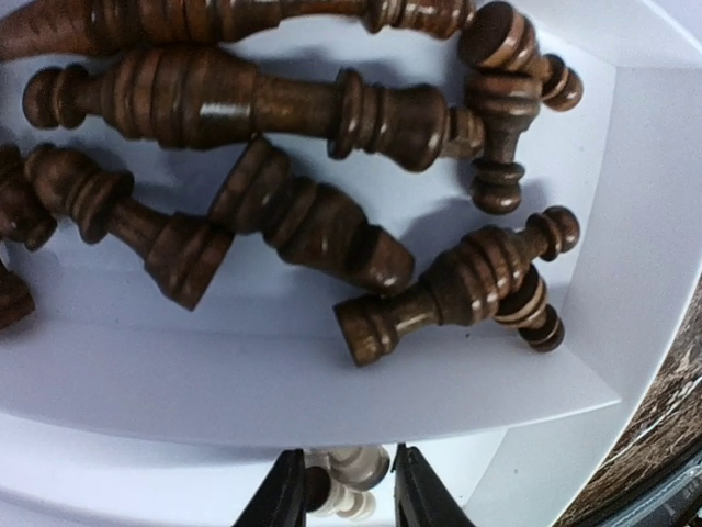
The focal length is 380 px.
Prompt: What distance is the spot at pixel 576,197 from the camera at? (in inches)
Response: 3.2 inches

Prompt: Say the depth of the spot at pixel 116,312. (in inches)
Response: 2.9 inches

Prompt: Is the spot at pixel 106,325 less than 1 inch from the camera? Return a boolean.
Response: False

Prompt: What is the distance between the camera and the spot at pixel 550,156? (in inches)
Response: 3.0 inches

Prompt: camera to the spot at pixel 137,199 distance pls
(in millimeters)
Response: 65 millimeters

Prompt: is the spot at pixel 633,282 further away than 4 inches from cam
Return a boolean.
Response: False

